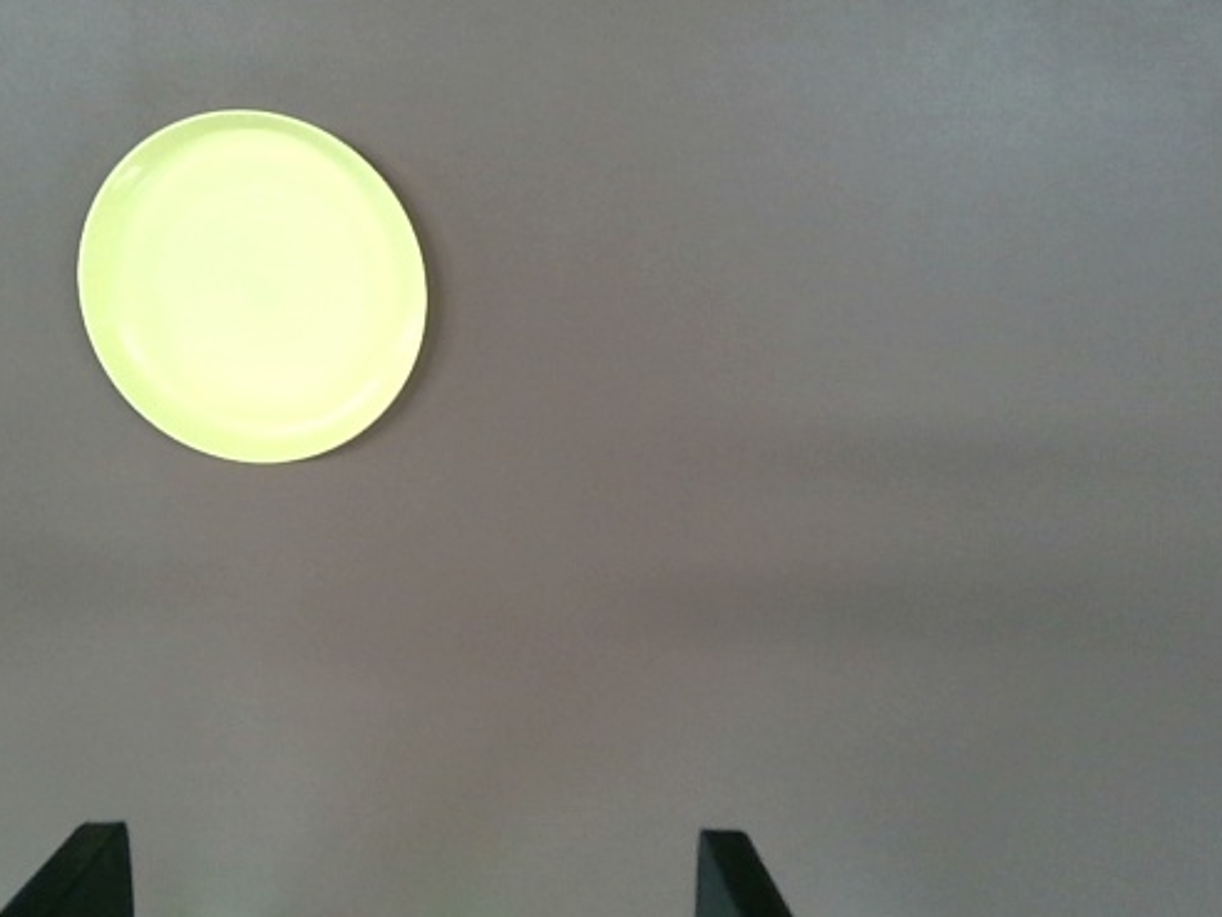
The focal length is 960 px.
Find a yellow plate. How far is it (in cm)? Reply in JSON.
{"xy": [252, 282], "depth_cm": 52.5}
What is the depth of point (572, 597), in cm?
58.9
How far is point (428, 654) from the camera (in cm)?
60.2
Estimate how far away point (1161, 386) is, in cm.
54.6
